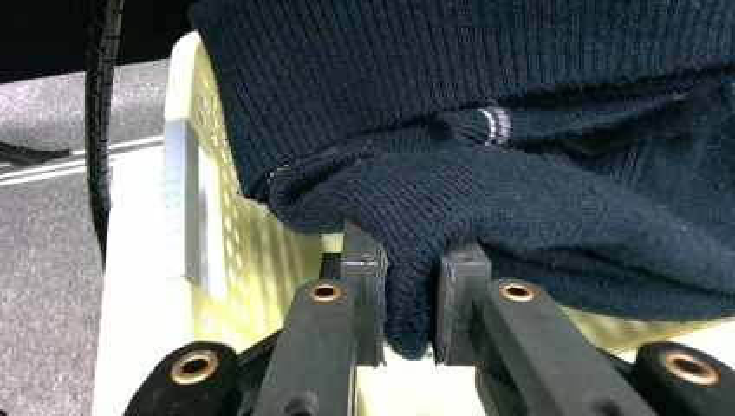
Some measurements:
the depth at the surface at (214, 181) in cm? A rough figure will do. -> 19 centimeters
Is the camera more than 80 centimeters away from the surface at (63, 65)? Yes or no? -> yes
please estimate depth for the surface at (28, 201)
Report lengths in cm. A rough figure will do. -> 101 centimeters
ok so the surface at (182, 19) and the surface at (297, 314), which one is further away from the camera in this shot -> the surface at (182, 19)
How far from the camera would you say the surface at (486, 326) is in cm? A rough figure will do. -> 7 centimeters
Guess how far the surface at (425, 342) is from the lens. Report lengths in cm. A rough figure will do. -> 9 centimeters
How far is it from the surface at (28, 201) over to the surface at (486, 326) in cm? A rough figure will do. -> 133 centimeters
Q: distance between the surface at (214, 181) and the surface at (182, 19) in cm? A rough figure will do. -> 115 centimeters
